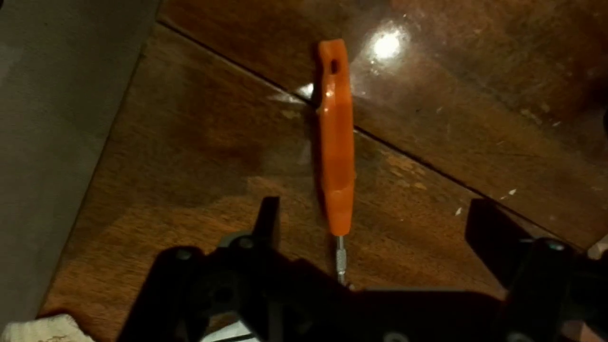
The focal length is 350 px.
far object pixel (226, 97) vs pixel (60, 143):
pixel (60, 143)
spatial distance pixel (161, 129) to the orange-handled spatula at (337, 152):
8 centimeters
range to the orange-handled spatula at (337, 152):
17 centimeters
